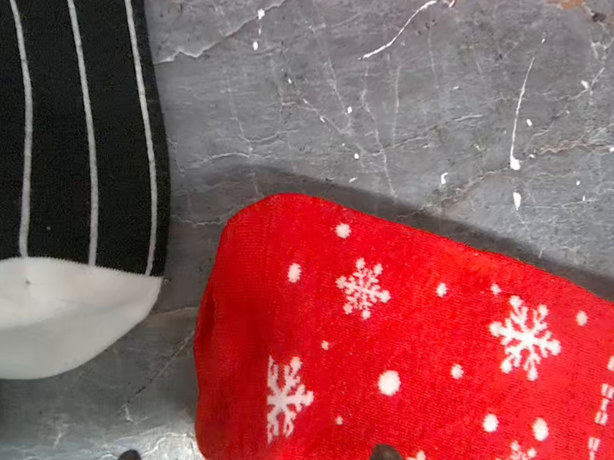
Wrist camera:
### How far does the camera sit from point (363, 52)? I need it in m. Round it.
From the lens, point (363, 52) is about 0.15 meters away.

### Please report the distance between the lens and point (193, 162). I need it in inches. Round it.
The range from the camera to point (193, 162) is 5 inches.

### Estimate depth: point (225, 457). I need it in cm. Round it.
From where the picture was taken, point (225, 457) is about 12 centimeters away.

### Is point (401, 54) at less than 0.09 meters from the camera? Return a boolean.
False

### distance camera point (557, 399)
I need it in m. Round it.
The estimated depth of point (557, 399) from the camera is 0.16 meters.

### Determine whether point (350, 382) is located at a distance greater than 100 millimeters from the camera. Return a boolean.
True

